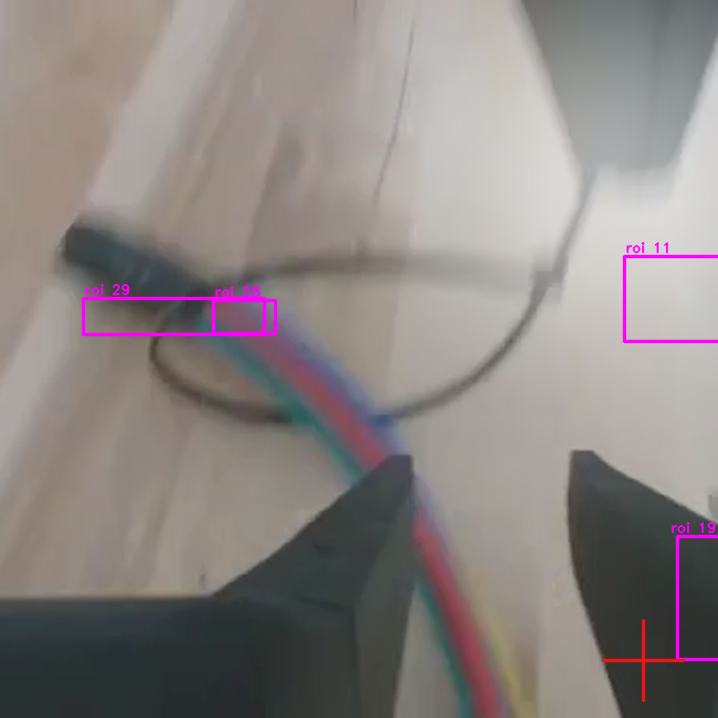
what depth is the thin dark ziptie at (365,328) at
About 17.3 cm.
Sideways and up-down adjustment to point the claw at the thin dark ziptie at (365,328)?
Left 2.8 cm, then up 0.4 cm.
